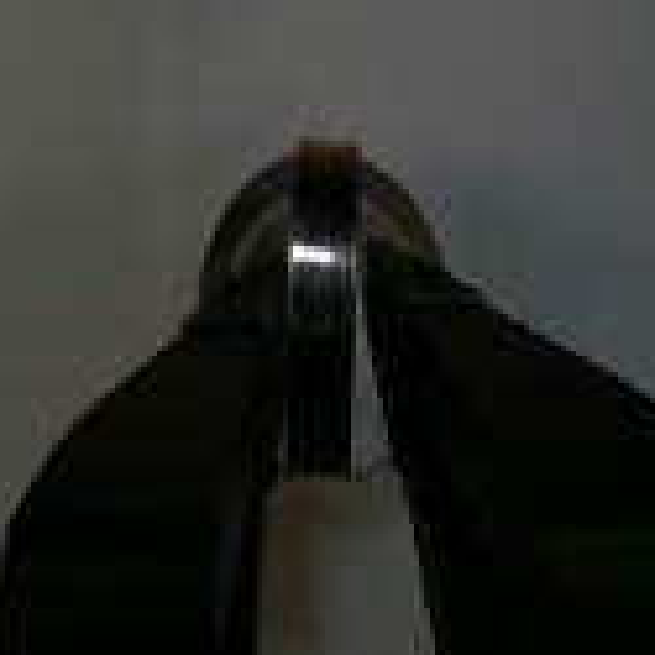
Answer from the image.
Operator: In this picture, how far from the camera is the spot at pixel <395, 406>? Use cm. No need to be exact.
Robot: about 13 cm
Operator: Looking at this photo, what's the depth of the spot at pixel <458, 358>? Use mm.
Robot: about 100 mm
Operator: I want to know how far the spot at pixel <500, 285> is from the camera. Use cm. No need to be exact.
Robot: about 23 cm
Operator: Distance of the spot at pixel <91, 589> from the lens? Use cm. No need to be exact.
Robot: about 7 cm
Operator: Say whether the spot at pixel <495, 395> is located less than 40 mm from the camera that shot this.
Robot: no
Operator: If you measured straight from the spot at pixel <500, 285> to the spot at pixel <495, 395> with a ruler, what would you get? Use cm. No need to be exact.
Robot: about 14 cm
